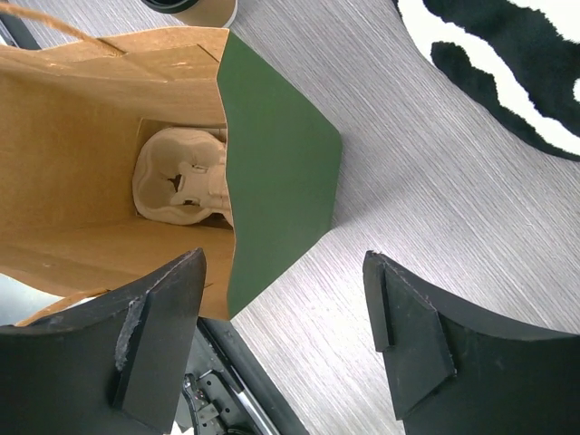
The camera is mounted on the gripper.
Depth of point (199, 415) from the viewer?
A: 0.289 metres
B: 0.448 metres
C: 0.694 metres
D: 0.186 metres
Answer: B
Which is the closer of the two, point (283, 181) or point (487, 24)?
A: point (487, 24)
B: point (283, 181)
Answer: B
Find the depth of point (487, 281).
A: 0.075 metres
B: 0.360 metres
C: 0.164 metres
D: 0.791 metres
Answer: B
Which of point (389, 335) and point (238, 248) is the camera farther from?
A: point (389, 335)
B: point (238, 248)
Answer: B
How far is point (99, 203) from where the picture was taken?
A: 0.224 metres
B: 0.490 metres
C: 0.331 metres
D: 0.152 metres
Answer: C
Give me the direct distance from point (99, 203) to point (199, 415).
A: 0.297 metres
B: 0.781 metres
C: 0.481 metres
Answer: A
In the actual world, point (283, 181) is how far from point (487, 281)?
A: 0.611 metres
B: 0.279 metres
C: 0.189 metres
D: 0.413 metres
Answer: B
